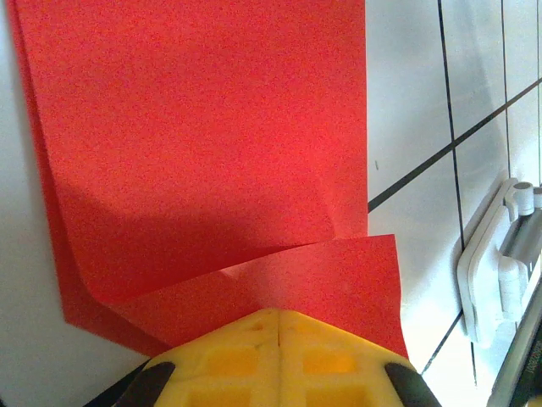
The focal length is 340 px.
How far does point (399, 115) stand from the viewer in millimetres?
138

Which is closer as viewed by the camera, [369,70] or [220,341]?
[220,341]

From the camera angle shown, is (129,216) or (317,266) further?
(317,266)

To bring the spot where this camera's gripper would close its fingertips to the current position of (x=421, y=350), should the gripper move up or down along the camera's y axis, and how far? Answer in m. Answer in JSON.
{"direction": "down", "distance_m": 0.038}

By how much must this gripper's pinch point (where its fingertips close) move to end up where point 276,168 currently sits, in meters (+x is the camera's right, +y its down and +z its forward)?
(0.001, -0.045, 0.000)

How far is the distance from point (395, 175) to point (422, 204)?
29 millimetres

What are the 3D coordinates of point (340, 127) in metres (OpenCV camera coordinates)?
(0.023, -0.026, 0.111)

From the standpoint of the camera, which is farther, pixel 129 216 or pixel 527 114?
pixel 527 114

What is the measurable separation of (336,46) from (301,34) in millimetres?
16

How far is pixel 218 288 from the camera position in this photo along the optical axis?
82 mm

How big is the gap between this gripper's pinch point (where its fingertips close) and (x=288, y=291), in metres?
0.011

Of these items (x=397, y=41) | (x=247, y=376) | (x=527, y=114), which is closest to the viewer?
(x=247, y=376)

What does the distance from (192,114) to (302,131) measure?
0.036m

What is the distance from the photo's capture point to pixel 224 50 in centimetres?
8.1

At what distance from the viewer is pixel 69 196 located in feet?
0.200

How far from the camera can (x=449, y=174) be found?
176mm

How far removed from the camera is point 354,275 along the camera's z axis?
0.386 ft

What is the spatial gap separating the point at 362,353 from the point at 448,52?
0.163 metres

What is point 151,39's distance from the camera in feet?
0.226

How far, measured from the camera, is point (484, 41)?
20.0 centimetres

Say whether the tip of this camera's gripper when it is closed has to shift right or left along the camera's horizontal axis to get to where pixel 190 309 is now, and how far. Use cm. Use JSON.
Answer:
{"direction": "left", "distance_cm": 2.0}

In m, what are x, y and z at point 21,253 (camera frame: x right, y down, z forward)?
(-0.043, 0.008, 0.057)

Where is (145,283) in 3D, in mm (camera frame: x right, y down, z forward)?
(-27, 17, 71)

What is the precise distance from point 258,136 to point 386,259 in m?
0.073

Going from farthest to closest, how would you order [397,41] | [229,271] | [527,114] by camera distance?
[527,114], [397,41], [229,271]

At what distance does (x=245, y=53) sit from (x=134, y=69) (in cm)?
3.0

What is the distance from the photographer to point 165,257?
0.244 ft
